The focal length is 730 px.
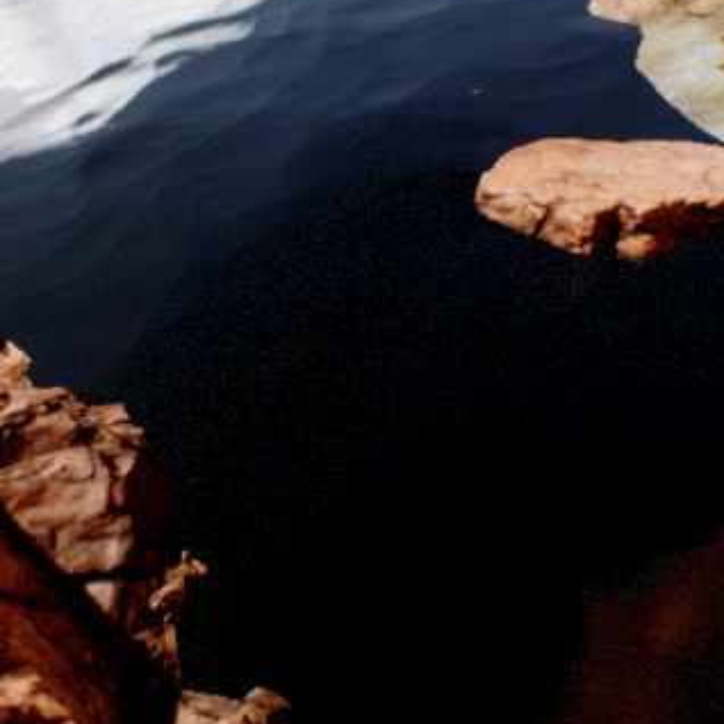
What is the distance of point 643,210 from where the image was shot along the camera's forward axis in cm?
1327

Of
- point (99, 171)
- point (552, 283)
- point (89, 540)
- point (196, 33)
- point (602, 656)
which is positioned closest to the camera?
point (602, 656)

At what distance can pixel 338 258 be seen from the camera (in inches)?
580

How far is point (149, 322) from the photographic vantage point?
45.9 feet

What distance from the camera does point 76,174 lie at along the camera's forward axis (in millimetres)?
19958

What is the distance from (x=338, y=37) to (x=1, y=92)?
14855mm

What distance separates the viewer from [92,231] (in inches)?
677

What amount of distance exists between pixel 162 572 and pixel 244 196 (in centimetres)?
1021

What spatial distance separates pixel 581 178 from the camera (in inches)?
573

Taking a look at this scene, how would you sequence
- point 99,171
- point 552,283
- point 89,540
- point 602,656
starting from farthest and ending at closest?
point 99,171 > point 552,283 > point 89,540 > point 602,656

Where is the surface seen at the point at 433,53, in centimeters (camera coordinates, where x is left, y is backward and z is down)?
(-218, -2235, -962)

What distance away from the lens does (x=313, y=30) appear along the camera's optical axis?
26278 millimetres

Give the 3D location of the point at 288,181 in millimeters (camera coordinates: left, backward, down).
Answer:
(1840, -17525, -4492)

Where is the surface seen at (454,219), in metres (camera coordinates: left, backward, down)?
(-1.78, -15.18, -2.96)

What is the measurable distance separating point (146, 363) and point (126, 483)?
3.60 meters

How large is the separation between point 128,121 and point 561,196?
14856mm

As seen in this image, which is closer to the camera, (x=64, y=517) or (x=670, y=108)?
(x=64, y=517)

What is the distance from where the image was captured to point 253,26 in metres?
28.2

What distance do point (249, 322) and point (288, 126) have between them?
8.77 metres

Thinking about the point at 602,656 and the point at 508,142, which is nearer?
the point at 602,656

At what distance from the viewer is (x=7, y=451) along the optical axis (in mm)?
9883

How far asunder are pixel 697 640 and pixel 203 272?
10.3 m

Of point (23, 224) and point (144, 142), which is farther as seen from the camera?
point (144, 142)
